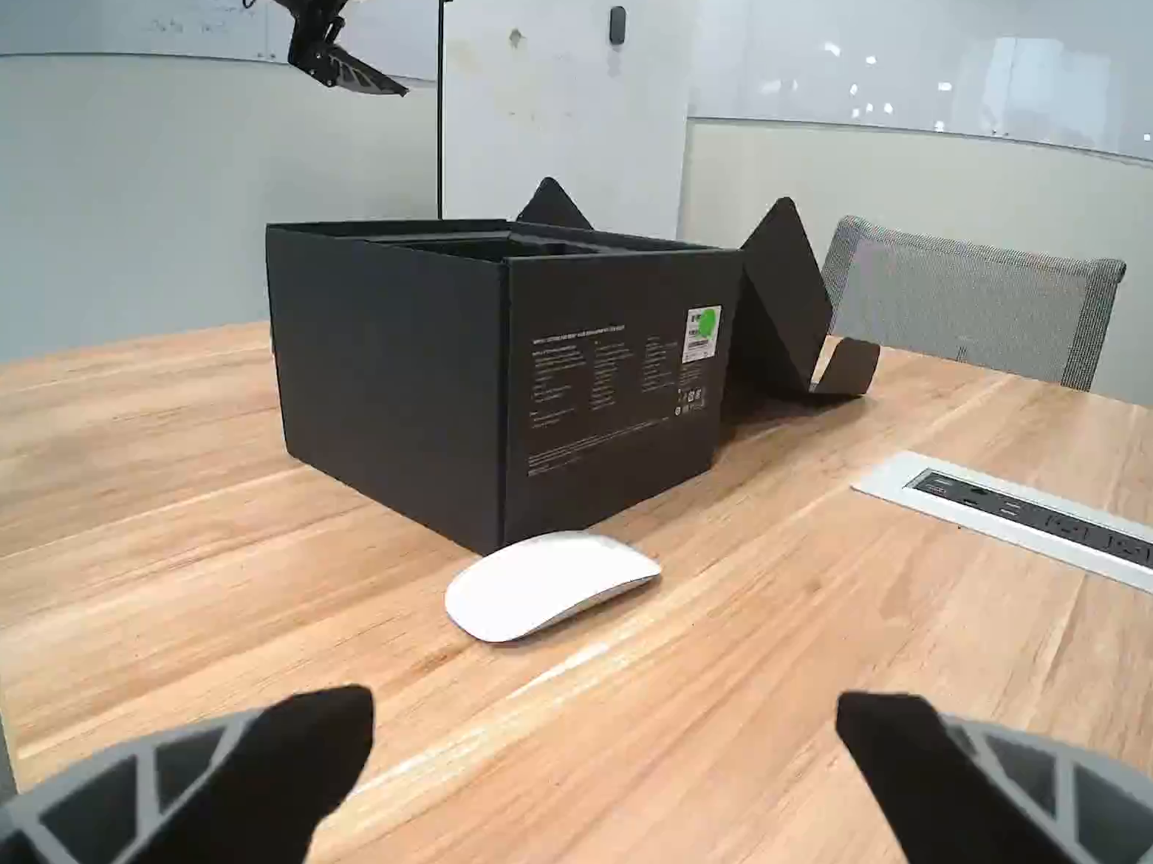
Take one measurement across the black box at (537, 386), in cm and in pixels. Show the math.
Actual span: about 29.5 cm
Edges: (278, 386), (722, 386)
Span in the image = 722 - 278 = 444 px
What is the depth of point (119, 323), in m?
1.859
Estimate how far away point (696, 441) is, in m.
0.488
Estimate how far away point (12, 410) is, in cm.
55.1
